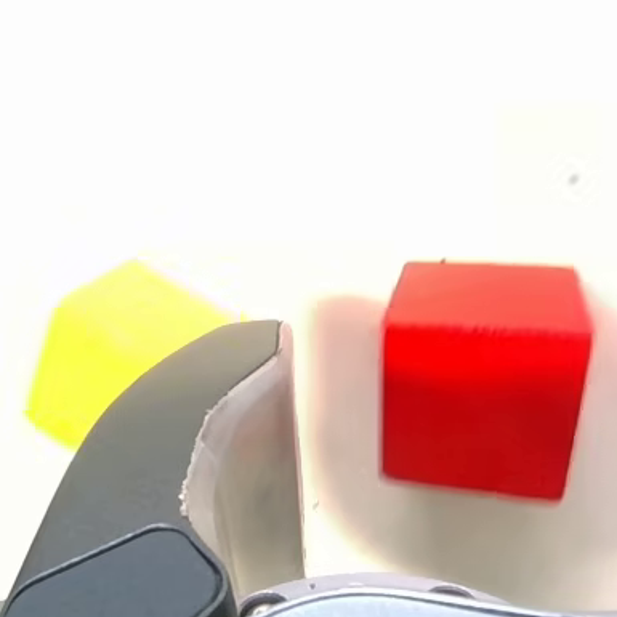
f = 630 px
Ignore everything else; how wide is the red cube located at column 486, row 379?
~4 cm
I want the one farther from the camera, the yellow cube located at column 108, row 362 or the red cube located at column 486, row 379.
the yellow cube
